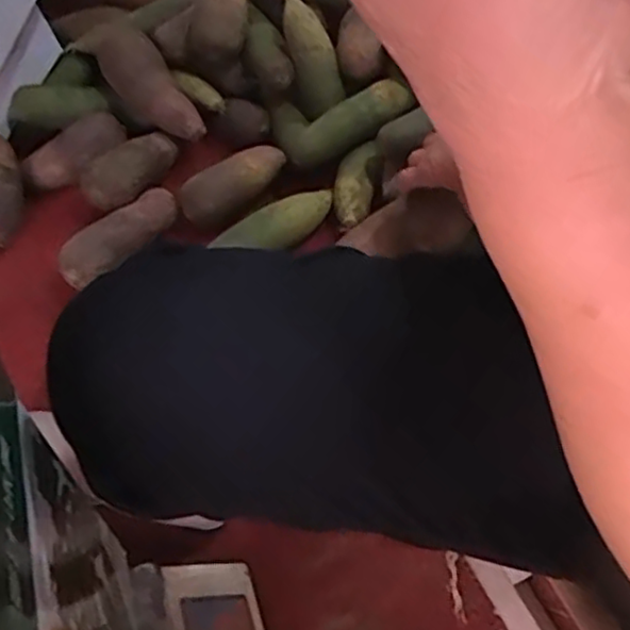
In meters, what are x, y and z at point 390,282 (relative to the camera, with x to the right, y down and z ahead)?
(0.039, -0.017, 0.362)

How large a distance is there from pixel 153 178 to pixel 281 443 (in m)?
0.632

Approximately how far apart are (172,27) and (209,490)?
0.794 metres

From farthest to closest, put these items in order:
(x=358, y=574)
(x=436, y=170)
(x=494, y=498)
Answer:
(x=436, y=170) → (x=358, y=574) → (x=494, y=498)

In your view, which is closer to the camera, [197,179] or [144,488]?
[144,488]

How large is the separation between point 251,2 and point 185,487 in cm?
79.8

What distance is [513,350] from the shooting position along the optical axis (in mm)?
370

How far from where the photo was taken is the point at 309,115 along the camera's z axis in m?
0.922

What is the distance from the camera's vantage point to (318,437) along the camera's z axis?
1.174 feet

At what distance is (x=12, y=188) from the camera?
0.863 meters

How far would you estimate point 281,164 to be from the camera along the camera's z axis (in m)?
0.920

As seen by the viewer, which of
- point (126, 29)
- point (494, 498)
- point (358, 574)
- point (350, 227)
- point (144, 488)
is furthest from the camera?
point (126, 29)

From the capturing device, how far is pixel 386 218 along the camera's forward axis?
0.827 metres

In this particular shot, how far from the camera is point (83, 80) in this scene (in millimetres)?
1022

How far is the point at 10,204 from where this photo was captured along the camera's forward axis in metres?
0.856

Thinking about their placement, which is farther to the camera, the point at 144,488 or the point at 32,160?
the point at 32,160

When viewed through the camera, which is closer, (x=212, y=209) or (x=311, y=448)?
(x=311, y=448)

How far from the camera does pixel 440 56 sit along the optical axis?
0.132 meters

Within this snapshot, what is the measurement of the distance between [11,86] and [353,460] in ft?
2.671

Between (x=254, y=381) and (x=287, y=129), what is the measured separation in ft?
2.133

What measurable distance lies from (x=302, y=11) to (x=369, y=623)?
724 mm

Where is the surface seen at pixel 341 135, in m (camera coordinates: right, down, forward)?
(0.033, -0.230, 0.899)

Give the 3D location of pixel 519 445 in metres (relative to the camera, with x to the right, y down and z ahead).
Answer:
(0.108, 0.069, 0.369)
